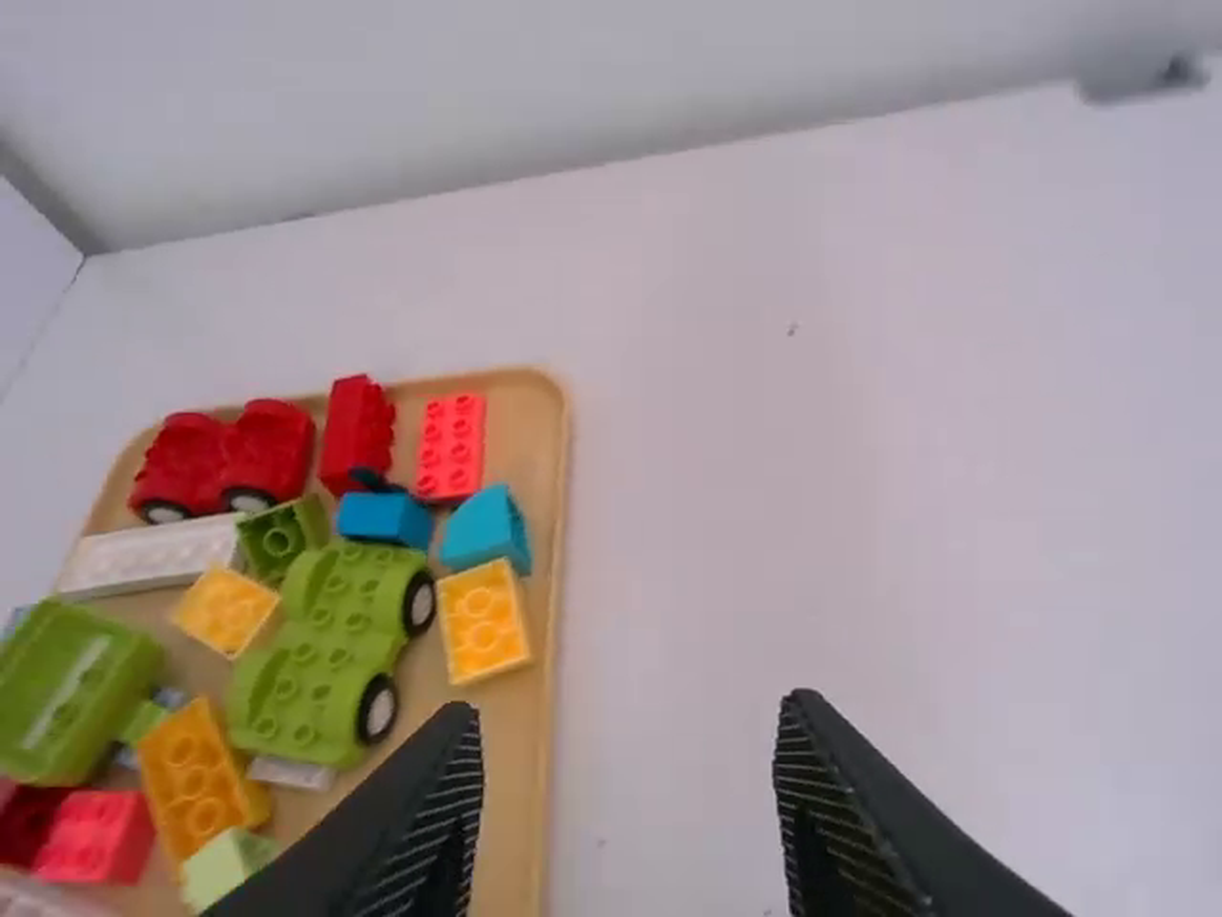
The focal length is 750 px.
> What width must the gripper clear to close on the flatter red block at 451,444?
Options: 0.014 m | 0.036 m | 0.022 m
0.036 m
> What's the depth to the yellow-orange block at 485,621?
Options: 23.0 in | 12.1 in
12.1 in
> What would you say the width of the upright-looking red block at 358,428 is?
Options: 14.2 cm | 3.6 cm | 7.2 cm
3.6 cm
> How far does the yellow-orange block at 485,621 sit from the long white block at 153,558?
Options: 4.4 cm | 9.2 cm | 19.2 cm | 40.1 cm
19.2 cm
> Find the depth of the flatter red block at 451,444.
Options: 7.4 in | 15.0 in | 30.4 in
15.0 in
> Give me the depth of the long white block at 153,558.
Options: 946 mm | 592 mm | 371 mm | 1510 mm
371 mm
